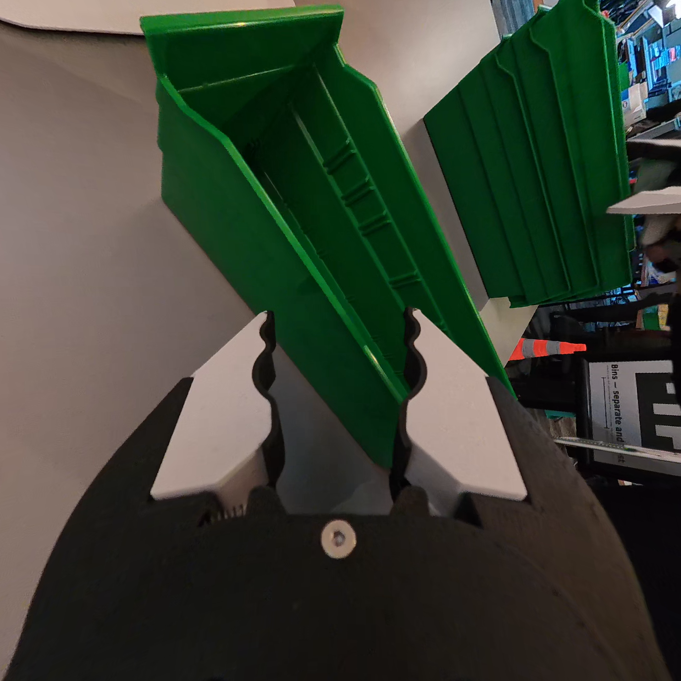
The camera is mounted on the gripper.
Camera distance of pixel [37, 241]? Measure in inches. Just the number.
5.5

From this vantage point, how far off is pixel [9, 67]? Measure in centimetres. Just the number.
13.9

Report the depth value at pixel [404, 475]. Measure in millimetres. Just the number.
77

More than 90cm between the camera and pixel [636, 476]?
No.

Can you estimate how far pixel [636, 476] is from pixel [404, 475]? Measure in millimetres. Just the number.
698

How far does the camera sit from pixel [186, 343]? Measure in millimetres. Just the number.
179

